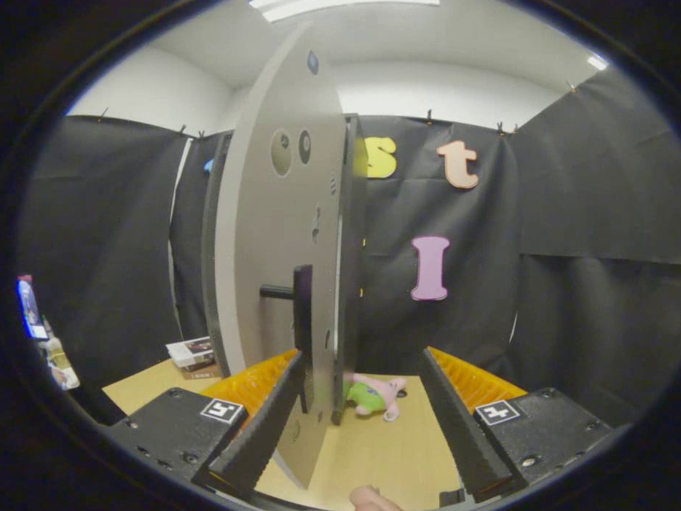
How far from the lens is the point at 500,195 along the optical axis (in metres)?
0.820

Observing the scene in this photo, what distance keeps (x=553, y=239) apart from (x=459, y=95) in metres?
1.205

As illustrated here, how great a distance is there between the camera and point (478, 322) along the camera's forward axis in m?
0.859

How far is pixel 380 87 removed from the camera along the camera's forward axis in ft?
3.773

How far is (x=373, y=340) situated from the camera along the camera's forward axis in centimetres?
97.1

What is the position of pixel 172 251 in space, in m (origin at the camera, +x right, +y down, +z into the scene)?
(-0.987, -0.030, 1.103)

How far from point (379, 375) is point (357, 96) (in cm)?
184.4

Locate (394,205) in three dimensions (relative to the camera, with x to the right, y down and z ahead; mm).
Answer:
(220, -240, 934)

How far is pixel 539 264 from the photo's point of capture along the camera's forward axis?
671 millimetres

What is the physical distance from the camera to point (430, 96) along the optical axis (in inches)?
41.81

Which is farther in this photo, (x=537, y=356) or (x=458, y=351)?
(x=458, y=351)

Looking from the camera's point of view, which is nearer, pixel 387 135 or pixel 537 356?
pixel 537 356

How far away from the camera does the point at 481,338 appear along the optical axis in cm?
85.2

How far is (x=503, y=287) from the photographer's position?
0.822 m

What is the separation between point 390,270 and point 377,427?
27.39 inches

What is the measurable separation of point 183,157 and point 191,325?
3.800 feet

